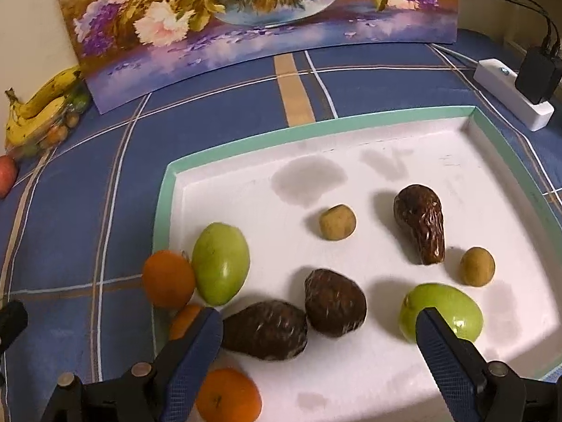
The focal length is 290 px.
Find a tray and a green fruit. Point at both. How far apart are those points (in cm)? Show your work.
Tray: at (358, 395), depth: about 14.9 cm
Green fruit: at (221, 260), depth: about 16.1 cm
Offset in the image plane: about 11.4 cm
Depth offset = 16.1 - 14.9 = 1.2 cm
Straight-line distance = sqrt(offset in the image plane^2 + depth offset^2) = sqrt(11.4^2 + 1.2^2) = 11.5 cm
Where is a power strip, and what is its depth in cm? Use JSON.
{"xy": [493, 74], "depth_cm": 26.9}
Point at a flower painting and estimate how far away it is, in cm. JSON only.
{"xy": [159, 26], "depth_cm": 26.2}
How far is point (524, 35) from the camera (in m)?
0.36
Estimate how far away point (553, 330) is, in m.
0.15
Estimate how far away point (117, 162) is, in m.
0.26
